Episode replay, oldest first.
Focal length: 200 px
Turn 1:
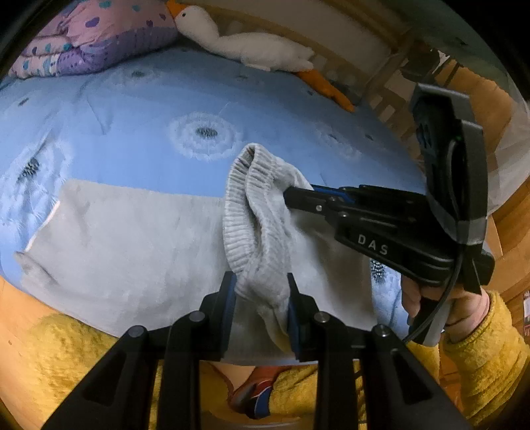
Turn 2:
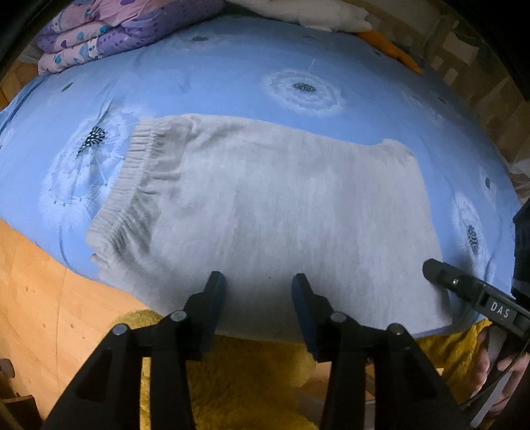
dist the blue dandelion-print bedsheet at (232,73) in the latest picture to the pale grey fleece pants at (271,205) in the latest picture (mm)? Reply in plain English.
Straight-line distance, the blue dandelion-print bedsheet at (232,73) in the latest picture to the pale grey fleece pants at (271,205) in the latest picture: 262 millimeters.

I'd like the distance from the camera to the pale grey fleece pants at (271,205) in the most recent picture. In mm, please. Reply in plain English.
Looking through the camera, the pale grey fleece pants at (271,205) in the most recent picture is about 145 millimeters away.

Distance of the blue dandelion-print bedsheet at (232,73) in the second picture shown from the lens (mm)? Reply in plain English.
The blue dandelion-print bedsheet at (232,73) in the second picture shown has a depth from the camera of 258 millimeters.

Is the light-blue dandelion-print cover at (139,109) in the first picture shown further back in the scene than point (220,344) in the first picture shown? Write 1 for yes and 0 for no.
1

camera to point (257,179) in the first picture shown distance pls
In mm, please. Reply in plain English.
The image puts point (257,179) in the first picture shown at a depth of 159 millimeters.

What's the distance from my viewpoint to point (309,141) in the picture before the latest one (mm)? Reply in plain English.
Point (309,141) in the picture before the latest one is at a depth of 450 millimeters.

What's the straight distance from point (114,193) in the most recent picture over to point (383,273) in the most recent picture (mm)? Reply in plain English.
The actual distance between point (114,193) in the most recent picture and point (383,273) in the most recent picture is close to 217 millimeters.

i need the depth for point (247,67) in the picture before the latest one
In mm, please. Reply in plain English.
The image puts point (247,67) in the picture before the latest one at a depth of 667 millimeters.

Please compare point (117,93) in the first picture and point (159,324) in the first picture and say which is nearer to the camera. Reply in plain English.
Looking at point (117,93) in the first picture and point (159,324) in the first picture, what sits nearer the lens is point (159,324) in the first picture.

